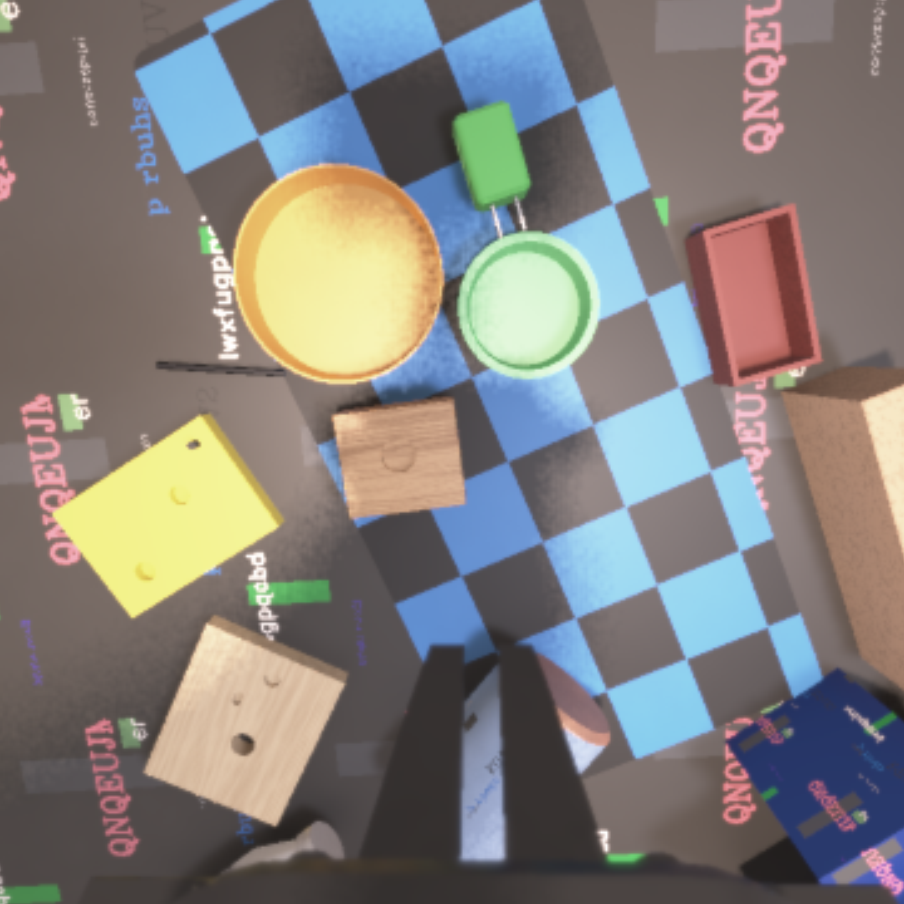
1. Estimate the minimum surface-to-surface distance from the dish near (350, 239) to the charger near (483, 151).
around 26 millimeters
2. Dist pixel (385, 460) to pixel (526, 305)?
around 116 millimeters
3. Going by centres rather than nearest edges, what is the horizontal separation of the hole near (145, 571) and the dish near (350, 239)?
around 202 millimeters
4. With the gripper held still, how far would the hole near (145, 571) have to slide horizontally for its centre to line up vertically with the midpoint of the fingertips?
around 200 millimeters
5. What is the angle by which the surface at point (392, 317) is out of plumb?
around 90°
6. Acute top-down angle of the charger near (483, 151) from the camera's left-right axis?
around 72°
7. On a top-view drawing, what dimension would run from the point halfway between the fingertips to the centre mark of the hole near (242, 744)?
around 232 millimeters
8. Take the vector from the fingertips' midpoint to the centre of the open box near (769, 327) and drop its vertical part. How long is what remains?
around 171 millimeters
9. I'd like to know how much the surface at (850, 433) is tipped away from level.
around 90°
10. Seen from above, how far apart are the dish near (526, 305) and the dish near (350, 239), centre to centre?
around 98 millimeters
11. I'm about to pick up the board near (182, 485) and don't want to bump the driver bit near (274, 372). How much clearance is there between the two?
around 23 millimeters
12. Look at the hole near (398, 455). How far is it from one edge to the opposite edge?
around 18 millimeters
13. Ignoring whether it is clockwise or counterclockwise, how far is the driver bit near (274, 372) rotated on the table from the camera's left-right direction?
around 3°
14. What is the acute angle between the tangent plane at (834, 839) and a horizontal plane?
around 90°
